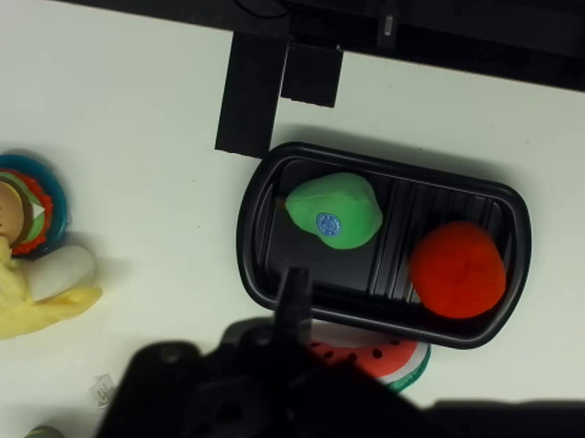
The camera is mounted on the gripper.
If this photo were flipped top to bottom, which half would the banana seen at (x=8, y=309) appear in, left or right?
[1] right
[2] left
Answer:
2
If a marble started at the red toy seen at (x=459, y=270) and rolled straight toward the right edge of the photo, would it cross the photo's centre line?
[1] yes
[2] no
Answer:
2
Which direction should the red toy seen at (x=459, y=270) be nudged, left or right, to bring it sideways toward the pear seen at (x=342, y=206) in the picture?
[1] left
[2] right
Answer:
1
To correct an aim that landed on the banana seen at (x=8, y=309) when the pear seen at (x=342, y=206) was the target, which way in the image should it move, left or right?
[1] left
[2] right
Answer:
2
